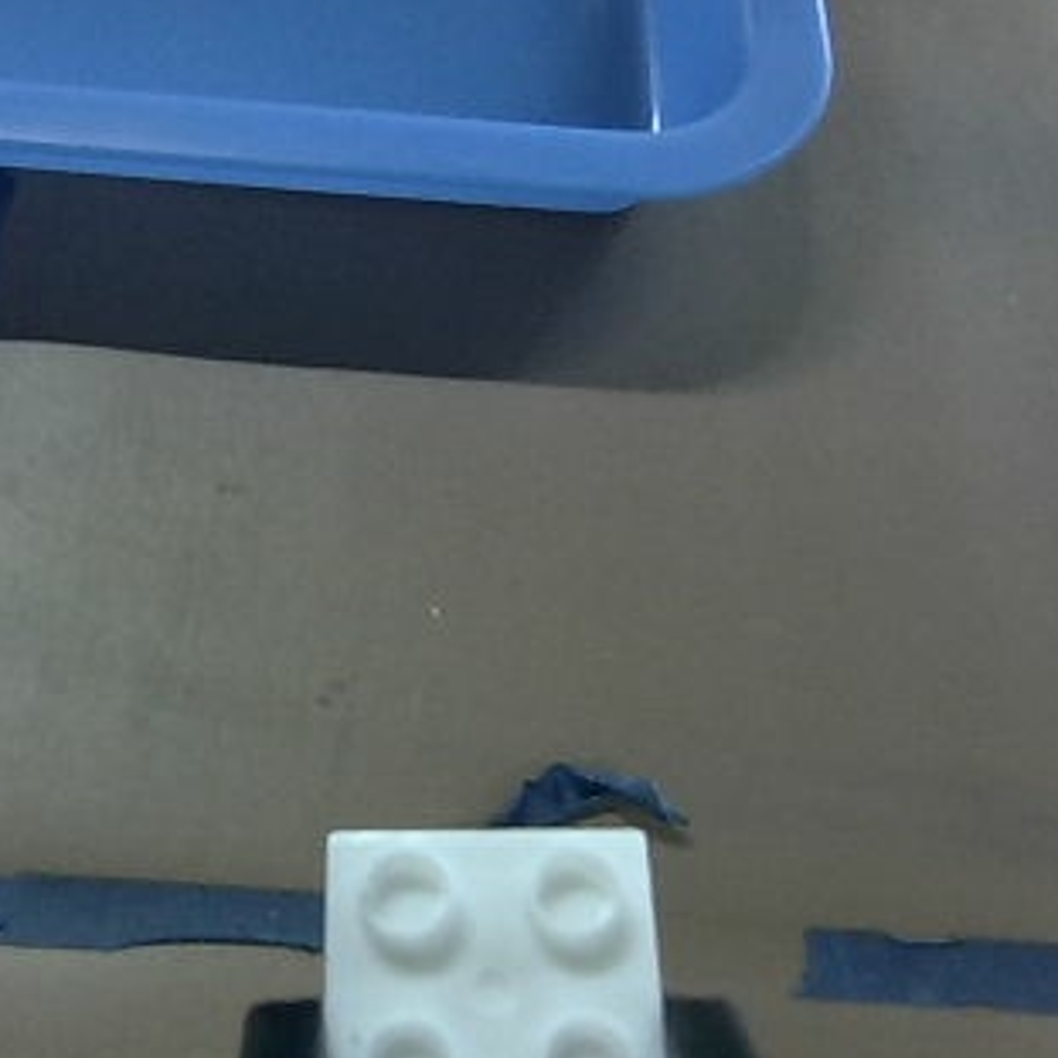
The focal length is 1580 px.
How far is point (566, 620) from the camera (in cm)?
24.5
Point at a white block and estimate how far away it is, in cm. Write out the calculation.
Pixel: (491, 974)
Opposite edges: (324, 1017), (661, 1017)
Apparent size = 661 - 324 = 337 px
True size ≈ 3.1 cm
Depth = focal length · true size / apparent size = 1580 · 3.1 / 337 = 14.5 cm
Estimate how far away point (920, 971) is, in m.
0.221
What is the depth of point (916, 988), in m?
0.220
